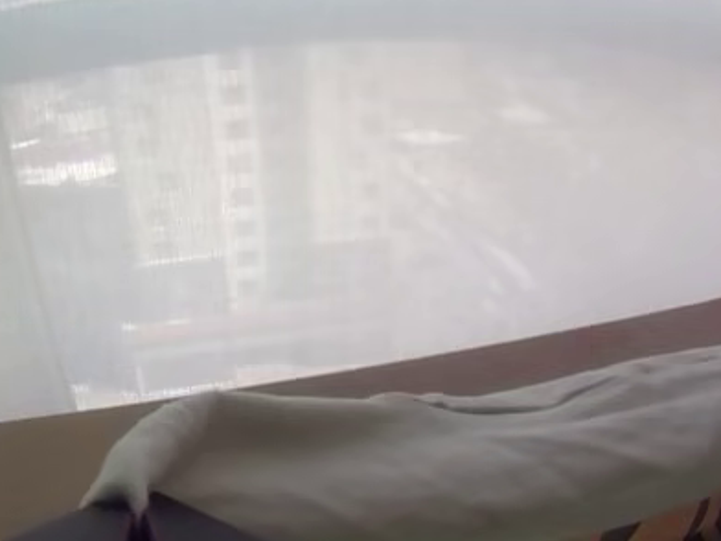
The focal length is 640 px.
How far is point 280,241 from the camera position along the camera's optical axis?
53.0 cm

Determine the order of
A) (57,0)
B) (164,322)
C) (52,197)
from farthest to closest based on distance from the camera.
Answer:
(164,322) > (52,197) > (57,0)

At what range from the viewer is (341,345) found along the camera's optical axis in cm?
59.5

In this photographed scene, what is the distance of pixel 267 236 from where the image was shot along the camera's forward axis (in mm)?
524

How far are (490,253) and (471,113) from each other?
13.7 centimetres

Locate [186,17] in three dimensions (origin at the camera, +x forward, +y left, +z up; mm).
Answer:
(425, 113, 186)

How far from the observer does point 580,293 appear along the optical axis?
672 mm

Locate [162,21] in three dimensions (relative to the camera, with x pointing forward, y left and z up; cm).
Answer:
(42.0, 13.0, 18.3)

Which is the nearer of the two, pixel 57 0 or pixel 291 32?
pixel 57 0

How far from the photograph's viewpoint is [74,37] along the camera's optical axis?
401 mm

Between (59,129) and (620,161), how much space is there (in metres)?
0.530

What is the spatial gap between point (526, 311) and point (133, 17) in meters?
0.467

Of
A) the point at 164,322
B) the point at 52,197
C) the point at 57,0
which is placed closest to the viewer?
the point at 57,0

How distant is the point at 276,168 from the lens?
1.647 feet

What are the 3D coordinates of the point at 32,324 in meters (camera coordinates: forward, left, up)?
(0.480, 0.274, -0.043)

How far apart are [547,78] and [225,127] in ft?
0.972

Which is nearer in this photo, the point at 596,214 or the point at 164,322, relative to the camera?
the point at 164,322

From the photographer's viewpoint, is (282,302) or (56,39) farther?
(282,302)

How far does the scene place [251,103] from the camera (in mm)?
472

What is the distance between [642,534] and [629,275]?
49.1cm

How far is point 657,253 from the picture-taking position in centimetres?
69.0

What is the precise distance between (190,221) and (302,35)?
0.174m

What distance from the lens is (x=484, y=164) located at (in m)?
0.566
